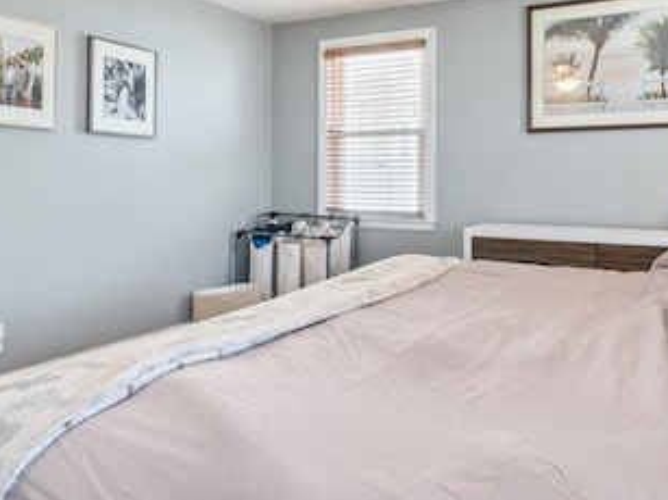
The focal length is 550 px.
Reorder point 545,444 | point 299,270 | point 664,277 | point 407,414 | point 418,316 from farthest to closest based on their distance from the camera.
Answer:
point 299,270
point 664,277
point 418,316
point 407,414
point 545,444

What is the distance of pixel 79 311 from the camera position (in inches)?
139

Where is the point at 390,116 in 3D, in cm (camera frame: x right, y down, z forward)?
(45, -104, 408)

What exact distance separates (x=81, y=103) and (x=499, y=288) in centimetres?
269

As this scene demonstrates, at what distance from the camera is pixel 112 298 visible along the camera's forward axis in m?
3.69

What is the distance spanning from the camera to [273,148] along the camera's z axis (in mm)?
4716

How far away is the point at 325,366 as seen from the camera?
1.33 meters

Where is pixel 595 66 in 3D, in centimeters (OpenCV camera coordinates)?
(169, -119, 322)

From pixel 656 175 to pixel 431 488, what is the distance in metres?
3.08

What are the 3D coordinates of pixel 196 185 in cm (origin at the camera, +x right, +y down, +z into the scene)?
(-96, -50, 415)

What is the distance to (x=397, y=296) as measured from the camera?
1997 millimetres

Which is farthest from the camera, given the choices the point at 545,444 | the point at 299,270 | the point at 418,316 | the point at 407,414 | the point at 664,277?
the point at 299,270

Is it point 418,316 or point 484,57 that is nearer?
point 418,316

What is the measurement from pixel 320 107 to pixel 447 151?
1141mm

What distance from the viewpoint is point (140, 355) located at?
1.29 metres

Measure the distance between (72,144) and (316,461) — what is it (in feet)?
10.0

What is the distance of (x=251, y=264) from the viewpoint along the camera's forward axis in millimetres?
4390

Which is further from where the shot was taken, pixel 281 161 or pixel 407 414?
pixel 281 161

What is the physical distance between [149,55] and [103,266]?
4.51 ft

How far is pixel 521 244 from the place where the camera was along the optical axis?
128 inches

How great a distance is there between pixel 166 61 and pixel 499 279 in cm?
279

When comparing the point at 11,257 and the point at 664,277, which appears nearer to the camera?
the point at 664,277

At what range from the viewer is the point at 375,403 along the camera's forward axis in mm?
1120
